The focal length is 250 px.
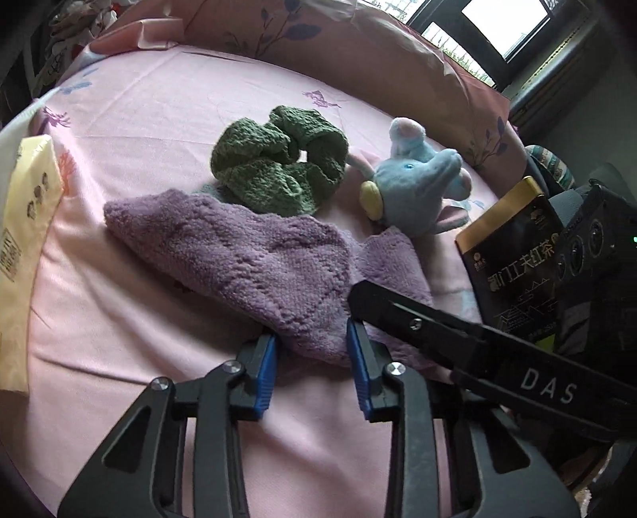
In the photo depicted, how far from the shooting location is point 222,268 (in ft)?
0.32

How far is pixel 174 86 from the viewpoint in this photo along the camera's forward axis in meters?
0.17

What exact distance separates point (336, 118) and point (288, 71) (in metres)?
0.15

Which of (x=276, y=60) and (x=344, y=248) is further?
(x=276, y=60)

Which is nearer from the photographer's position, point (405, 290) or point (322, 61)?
point (405, 290)

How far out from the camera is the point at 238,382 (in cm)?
7.5

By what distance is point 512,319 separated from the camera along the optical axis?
0.571 feet

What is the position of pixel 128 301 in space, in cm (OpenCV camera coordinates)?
(-8.6, 1.8, 8.4)

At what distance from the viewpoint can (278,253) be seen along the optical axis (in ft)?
0.37

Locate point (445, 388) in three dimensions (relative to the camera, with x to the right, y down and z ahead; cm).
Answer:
(4.7, 4.8, 7.3)

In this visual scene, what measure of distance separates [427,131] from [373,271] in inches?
19.01

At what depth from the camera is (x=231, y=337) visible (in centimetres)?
10.4

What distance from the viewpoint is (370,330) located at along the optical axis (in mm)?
120

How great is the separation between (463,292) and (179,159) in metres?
0.27

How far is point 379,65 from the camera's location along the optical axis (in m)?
0.35

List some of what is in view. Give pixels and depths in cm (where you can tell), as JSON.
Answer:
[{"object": "black tea box", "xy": [514, 255], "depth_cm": 18.0}, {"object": "yellow tissue pack", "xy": [28, 223]}, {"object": "purple towel", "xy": [254, 258], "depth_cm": 10.4}, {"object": "green knitted scrunchie", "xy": [279, 163], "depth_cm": 14.4}, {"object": "pink bed sheet", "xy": [159, 140], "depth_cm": 13.6}, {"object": "blue plush elephant", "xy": [418, 187], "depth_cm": 15.4}]

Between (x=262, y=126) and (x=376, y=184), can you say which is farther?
(x=376, y=184)

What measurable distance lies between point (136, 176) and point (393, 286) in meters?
0.17
